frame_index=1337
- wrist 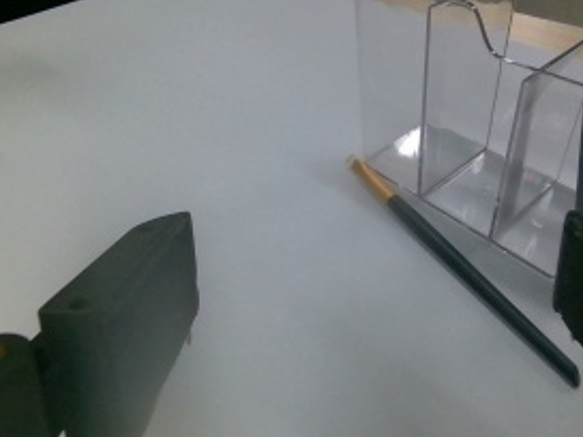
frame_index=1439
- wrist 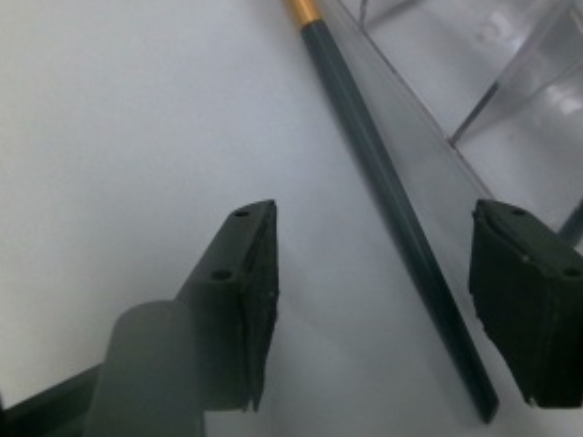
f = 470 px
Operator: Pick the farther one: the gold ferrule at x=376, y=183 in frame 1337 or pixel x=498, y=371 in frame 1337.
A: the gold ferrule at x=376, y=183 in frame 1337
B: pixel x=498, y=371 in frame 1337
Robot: A
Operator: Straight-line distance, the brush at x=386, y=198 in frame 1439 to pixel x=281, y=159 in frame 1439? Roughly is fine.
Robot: 0.03m
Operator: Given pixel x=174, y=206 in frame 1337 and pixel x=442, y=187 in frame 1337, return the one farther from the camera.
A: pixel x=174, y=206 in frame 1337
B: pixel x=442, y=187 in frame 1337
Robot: A
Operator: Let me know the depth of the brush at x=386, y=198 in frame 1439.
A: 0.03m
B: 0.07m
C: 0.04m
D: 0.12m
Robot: D
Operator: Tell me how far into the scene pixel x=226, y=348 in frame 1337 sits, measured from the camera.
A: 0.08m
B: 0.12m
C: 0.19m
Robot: C
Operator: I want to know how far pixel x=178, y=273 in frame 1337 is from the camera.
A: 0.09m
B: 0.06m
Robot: A
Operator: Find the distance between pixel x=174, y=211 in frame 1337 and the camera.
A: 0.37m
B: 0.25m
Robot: B
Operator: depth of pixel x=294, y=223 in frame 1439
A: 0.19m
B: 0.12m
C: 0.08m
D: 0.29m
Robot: B
